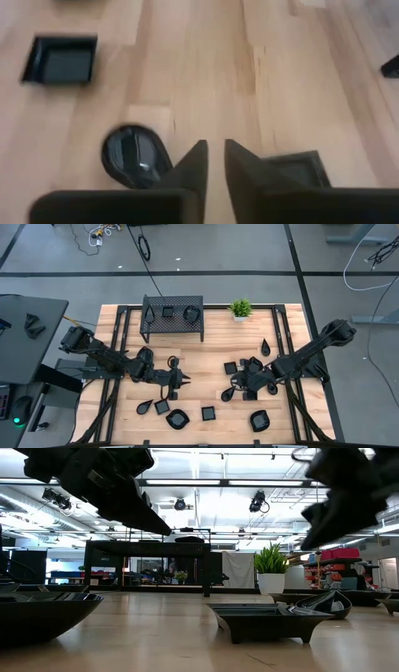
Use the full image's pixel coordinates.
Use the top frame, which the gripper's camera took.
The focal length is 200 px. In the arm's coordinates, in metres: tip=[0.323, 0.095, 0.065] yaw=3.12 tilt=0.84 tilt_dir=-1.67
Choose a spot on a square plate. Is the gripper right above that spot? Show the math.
Square plate: pixel (296, 167)
Going straight down, the gripper lands at: (201, 175)
Error right in the picture ≈ 0.087 m
Error up in the picture ≈ 0.006 m
Picture right, in the arm's axes = (cos(yaw), sin(yaw)) = (cos(3.12), sin(3.12)) = (-1.000, 0.022)
Picture up, in the arm's axes = (-sin(yaw), cos(yaw)) = (-0.022, -1.000)
Move = error right · picture right + error up · picture up = 0.087 · (-1.000, 0.022) + 0.006 · (-0.022, -1.000) = (-0.087, -0.004) m
Target = tip + move = (0.323, 0.095) + (-0.087, -0.004) = (0.236, 0.091) m
Distance to move = √((-0.087)² + (-0.004)²) = 0.087 m
Lined up (within 0.02 m)? 0.087 ≥ 0.02, so no
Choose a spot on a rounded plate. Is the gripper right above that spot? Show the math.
Rounded plate: pixel (133, 155)
Going straight down, the gripper lands at: (201, 175)
Error right in the picture ≈ -0.059 m
Error up in the picture ≈ 0.013 m
Picture right, in the arm's axes = (cos(yaw), sin(yaw)) = (cos(3.12), sin(3.12)) = (-1.000, 0.022)
Picture up, in the arm's axes = (-sin(yaw), cos(yaw)) = (-0.022, -1.000)
Move = error right · picture right + error up · picture up = -0.059 · (-1.000, 0.022) + 0.013 · (-0.022, -1.000) = (0.059, -0.014) m
Target = tip + move = (0.323, 0.095) + (0.059, -0.014) = (0.382, 0.081) m
Distance to move = √(0.059² + (-0.014)²) = 0.061 m
Lined up (within 0.02 m)? 0.061 ≥ 0.02, so no
